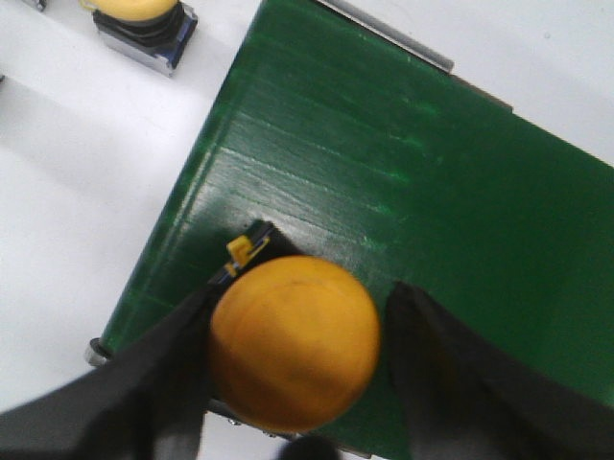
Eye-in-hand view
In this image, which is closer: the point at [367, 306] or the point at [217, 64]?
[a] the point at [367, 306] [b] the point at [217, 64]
[a]
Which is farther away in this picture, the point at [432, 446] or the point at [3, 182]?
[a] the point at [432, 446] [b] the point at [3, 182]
[b]
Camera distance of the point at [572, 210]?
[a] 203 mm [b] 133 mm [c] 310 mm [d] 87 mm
[a]
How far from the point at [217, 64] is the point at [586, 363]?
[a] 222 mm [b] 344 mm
[a]
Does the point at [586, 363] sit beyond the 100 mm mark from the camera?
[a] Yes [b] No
[a]
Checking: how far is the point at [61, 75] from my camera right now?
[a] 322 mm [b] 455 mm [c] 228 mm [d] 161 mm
[c]
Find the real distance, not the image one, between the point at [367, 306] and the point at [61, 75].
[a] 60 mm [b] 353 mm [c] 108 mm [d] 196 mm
[d]
